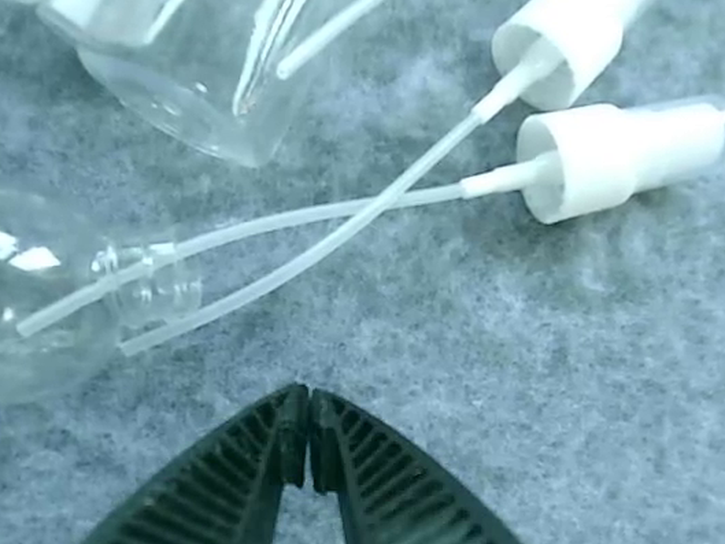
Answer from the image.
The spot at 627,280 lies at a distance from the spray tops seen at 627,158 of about 0.03 m.
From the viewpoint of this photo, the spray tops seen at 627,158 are 0.13 m away.
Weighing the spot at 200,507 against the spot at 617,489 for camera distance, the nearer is the spot at 200,507.
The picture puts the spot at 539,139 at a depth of 0.13 m.
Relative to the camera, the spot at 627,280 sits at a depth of 0.14 m.
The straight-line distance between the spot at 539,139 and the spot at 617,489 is 0.08 m.
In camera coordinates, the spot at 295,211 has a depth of 0.14 m.
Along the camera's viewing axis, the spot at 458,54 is 0.15 m out.
